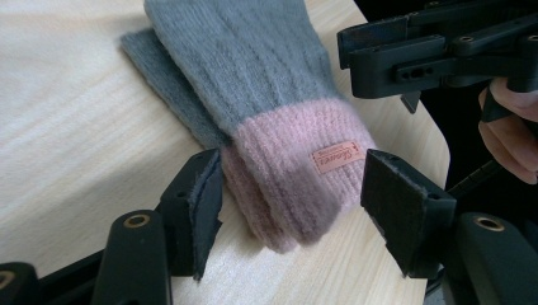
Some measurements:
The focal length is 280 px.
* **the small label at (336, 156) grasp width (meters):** 0.011
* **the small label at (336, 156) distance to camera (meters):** 0.133
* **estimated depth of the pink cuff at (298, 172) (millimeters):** 121
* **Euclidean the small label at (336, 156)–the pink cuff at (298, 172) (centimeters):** 2.4
